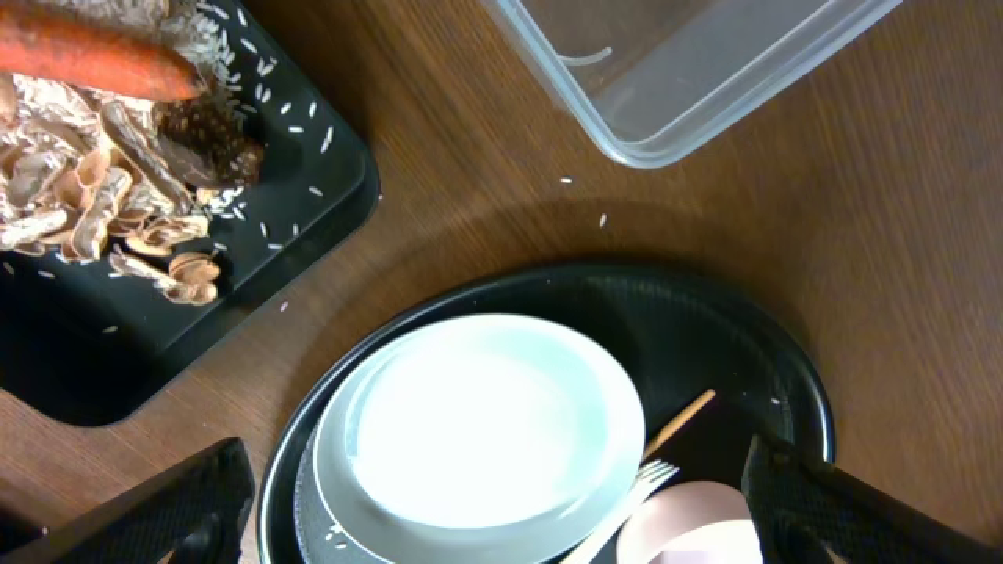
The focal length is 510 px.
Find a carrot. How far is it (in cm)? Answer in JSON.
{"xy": [57, 49], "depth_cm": 17.8}
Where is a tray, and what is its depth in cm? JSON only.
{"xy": [82, 373], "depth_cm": 24.6}
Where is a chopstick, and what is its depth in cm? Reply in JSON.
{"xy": [680, 420], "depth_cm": 32.0}
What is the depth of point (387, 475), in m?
0.306
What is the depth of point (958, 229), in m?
0.305
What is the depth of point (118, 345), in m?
0.254
